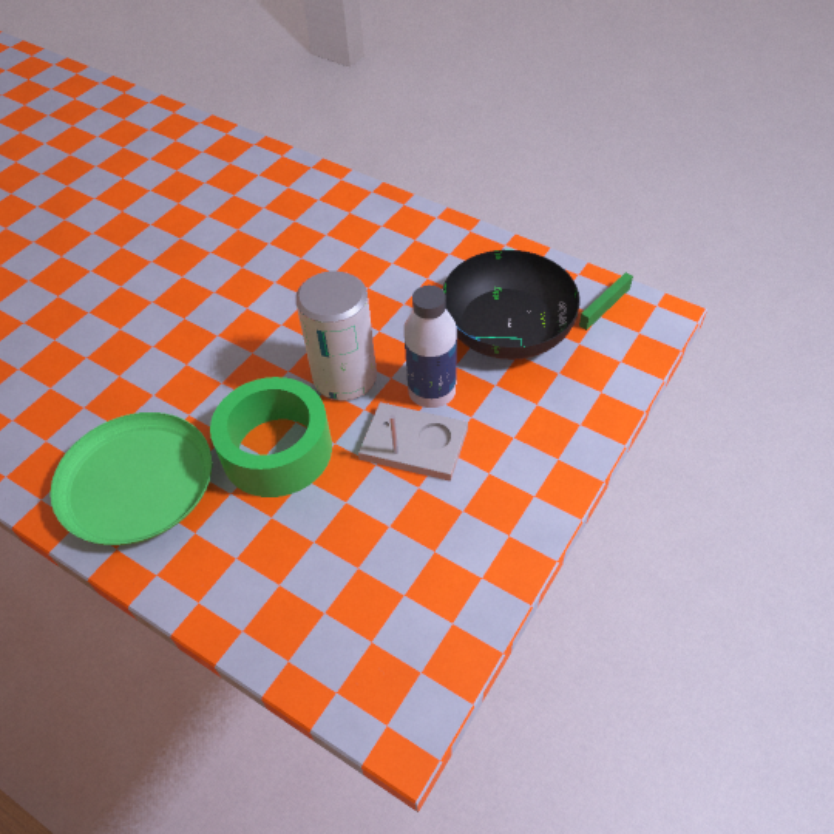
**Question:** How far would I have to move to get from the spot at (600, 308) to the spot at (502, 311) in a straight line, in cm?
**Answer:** 10.6

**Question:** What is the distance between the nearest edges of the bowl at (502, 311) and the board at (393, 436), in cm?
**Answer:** 7.9

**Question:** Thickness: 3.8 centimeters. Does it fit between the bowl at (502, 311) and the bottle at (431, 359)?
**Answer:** Nope

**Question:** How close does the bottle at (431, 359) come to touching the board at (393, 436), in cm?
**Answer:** 1.4

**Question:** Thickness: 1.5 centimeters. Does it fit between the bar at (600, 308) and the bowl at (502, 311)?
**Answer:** Nope

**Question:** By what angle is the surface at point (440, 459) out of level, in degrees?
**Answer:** 0

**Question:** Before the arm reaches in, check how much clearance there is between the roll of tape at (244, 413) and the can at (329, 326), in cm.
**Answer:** 2.3

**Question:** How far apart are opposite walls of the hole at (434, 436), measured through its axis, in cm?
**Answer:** 3.2

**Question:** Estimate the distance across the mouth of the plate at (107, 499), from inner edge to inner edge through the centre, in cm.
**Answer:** 14.3

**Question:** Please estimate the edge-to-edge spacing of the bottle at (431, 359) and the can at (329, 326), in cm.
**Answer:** 3.4

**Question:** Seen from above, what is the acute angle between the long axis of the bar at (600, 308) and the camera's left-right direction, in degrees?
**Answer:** 47

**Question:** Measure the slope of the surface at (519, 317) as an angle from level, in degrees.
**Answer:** 0

